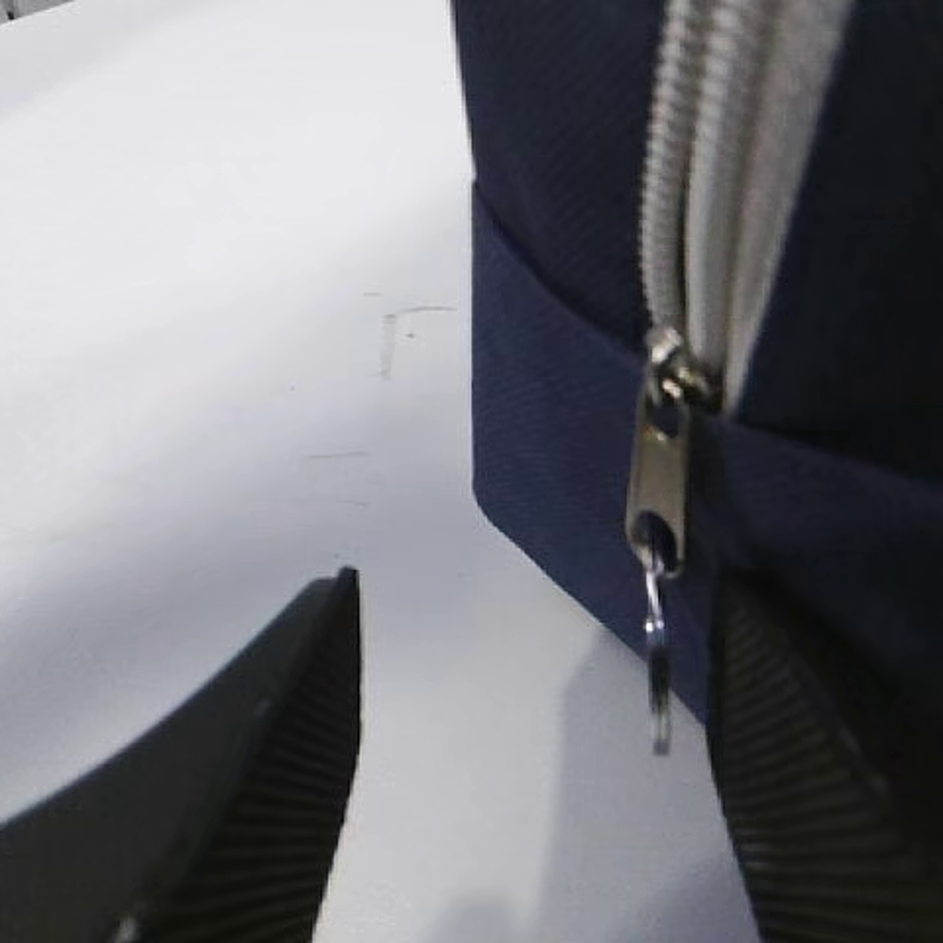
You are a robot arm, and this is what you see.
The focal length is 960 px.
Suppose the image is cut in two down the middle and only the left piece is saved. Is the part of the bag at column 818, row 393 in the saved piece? no
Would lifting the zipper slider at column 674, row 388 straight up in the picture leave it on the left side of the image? no
